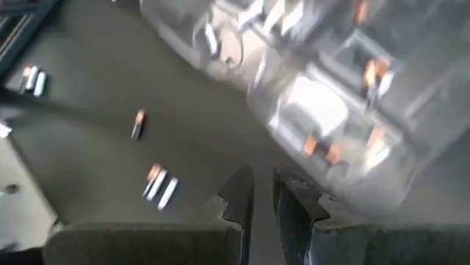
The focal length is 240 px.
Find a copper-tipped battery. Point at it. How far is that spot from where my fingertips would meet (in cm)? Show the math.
Where the fingertips would meet: pixel (258, 174), depth: about 10.9 cm
Copper-tipped battery: pixel (141, 114), depth: about 38.4 cm
Forward = object depth - fingertip depth = 38.4 - 10.9 = 27.5 cm
Right of the fingertips: about -16.3 cm
Down from the fingertips: about -5.0 cm
Distance = sqrt(forward^2 + right^2 + down^2) = sqrt(27.5^2 + (-16.3)^2 + (-5.0)^2) = 32.4 cm
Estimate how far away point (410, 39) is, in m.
0.290
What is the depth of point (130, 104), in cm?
40.1
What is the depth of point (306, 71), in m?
0.320
